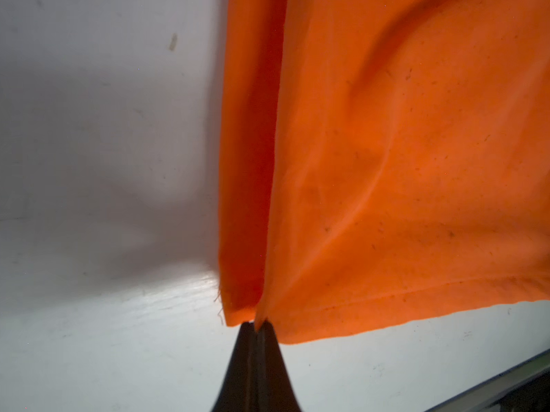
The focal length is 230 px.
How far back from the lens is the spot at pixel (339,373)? It's 183 mm away.
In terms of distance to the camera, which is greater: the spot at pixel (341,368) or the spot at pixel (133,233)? It's the spot at pixel (341,368).
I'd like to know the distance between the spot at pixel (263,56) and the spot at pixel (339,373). Just about 209 mm.
